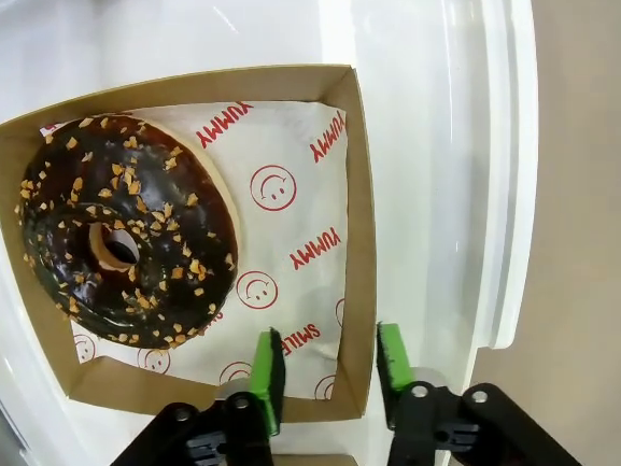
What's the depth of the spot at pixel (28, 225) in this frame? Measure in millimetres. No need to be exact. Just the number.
120

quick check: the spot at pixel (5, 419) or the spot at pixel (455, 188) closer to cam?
spot at pixel (455, 188)

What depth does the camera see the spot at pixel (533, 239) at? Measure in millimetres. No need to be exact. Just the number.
159

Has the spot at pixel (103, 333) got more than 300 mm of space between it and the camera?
Nope

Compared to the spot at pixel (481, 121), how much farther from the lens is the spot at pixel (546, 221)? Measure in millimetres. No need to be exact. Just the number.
31

